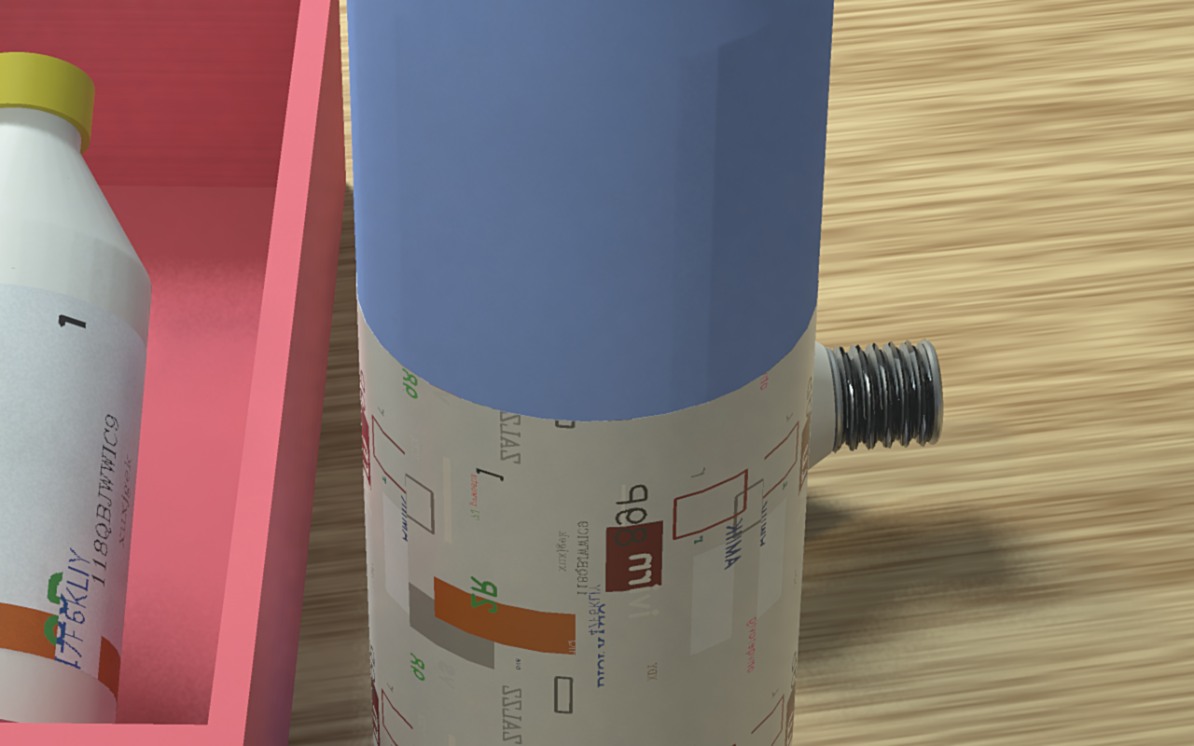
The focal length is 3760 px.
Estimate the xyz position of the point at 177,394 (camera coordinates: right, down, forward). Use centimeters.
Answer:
(-10.4, 0.5, 93.2)

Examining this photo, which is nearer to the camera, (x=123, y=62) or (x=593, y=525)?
(x=593, y=525)

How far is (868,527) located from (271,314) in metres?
0.158

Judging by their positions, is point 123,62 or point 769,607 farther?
point 123,62

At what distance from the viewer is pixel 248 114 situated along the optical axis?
98.8 cm

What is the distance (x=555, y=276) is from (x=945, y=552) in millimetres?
254

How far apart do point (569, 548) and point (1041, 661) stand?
7.75 inches

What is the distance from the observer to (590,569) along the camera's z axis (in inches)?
27.67

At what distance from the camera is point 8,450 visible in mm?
784

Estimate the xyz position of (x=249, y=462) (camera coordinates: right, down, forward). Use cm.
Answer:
(-7.4, 1.9, 79.7)

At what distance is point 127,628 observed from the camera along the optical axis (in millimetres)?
863

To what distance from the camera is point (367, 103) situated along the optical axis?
2.193 feet

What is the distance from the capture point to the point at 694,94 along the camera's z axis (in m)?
0.642

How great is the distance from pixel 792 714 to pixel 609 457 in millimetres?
109

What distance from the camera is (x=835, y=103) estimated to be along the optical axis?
1.042m

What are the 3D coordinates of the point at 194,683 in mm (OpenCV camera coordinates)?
(-91, 70, 849)

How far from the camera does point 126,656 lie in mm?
855

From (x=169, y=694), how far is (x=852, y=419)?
17.1 cm

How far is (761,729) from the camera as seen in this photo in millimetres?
753

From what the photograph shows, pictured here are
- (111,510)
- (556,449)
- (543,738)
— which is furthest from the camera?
(111,510)

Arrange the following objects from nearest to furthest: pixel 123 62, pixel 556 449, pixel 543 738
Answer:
pixel 556 449
pixel 543 738
pixel 123 62

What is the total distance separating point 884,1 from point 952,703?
29.7 centimetres
